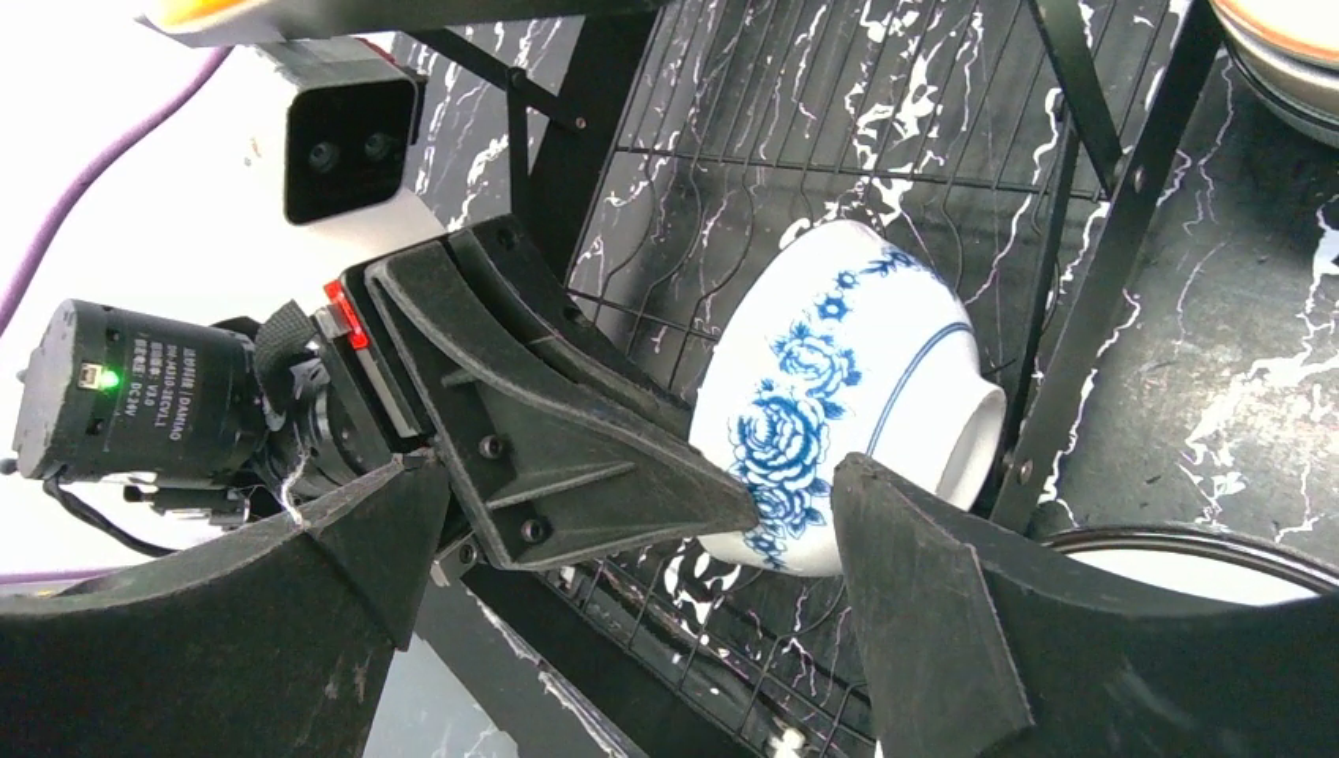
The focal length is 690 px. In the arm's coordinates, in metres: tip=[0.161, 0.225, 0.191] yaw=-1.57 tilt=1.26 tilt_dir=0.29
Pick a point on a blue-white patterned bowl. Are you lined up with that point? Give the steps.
Blue-white patterned bowl: at (843, 371)
Where the gripper would land, going straight down: (742, 484)
Error right in the image ≈ 0.029 m
Error up in the image ≈ 0.026 m
Image right, in the arm's axes = (cos(yaw), sin(yaw)) = (cos(-1.57), sin(-1.57)) = (0.001, -1.000)
Image up, in the arm's axes = (-sin(yaw), cos(yaw)) = (1.000, 0.001)
Move = error right × image right + error up × image up = 0.029 × (0.001, -1.000) + 0.026 × (1.000, 0.001) = (0.026, -0.029) m
Target = tip + move = (0.161, 0.225) + (0.026, -0.029) = (0.187, 0.196) m
Distance to move = √(0.026² + (-0.029)²) = 0.039 m
Lined up (within 0.02 m)? 0.039 ≥ 0.02, so no
